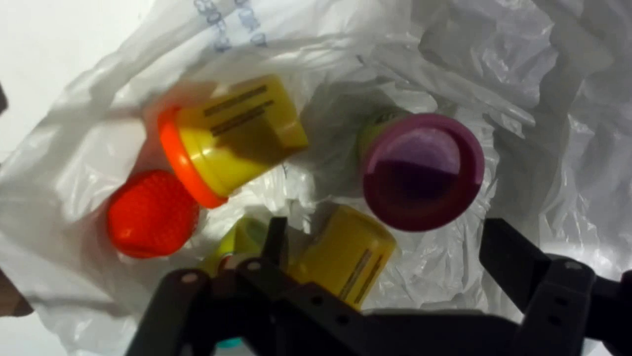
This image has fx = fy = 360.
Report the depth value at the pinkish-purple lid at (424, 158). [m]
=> 0.153 meters
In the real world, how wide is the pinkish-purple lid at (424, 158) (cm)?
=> 5.1 centimeters
